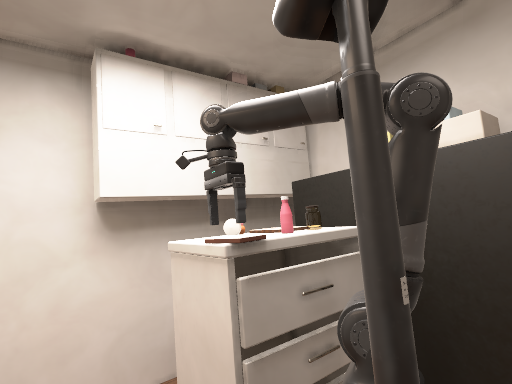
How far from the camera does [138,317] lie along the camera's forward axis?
2216mm

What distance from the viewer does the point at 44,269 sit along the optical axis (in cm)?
192.0

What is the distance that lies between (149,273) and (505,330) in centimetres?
223.8

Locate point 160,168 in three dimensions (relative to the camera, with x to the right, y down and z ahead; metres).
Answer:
(-0.711, -0.175, 2.112)

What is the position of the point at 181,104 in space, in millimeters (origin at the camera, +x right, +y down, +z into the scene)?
(-595, -699, 2266)

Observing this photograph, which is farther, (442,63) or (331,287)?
(442,63)

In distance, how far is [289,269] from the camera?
3.541ft

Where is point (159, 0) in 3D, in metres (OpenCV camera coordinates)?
(-0.589, -1.169, 1.731)

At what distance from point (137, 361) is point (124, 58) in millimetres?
2273

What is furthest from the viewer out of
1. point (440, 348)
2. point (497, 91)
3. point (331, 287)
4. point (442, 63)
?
point (442, 63)

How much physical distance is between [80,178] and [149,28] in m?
1.187

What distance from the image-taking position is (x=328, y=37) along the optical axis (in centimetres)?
47.7

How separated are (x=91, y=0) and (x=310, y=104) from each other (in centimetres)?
184.6

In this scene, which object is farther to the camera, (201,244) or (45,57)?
(45,57)

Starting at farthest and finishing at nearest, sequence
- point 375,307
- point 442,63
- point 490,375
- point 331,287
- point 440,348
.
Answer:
point 442,63
point 440,348
point 490,375
point 331,287
point 375,307

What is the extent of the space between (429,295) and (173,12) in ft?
7.501

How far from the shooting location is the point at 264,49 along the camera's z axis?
231.9 cm

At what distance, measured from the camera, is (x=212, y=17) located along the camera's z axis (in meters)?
1.911

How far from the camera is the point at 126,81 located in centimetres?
204.0

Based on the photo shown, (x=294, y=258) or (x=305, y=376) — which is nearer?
(x=305, y=376)

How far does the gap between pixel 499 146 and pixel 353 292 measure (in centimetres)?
93.6

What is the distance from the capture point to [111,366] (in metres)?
2.071

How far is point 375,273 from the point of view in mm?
350
